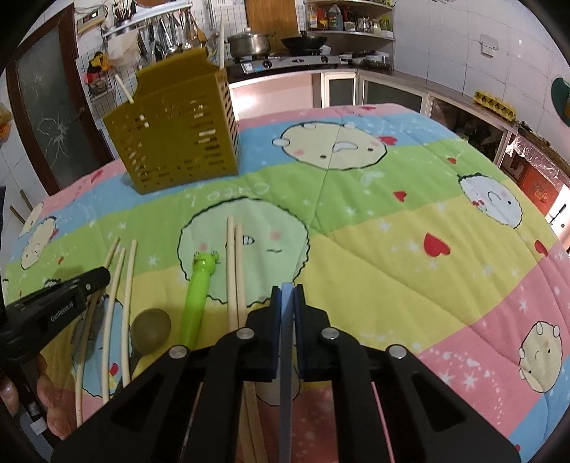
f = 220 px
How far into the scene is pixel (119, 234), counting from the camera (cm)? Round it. That's 20 cm.
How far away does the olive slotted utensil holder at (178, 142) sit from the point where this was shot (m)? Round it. I'd estimate 0.22 m.
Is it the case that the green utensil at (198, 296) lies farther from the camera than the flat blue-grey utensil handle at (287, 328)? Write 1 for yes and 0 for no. 1
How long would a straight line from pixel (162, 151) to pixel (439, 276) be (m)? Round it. Somewhere around 0.31 m.
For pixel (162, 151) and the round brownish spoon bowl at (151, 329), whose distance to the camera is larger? Looks like pixel (162, 151).
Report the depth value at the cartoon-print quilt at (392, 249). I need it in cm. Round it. Maybe 16 cm.
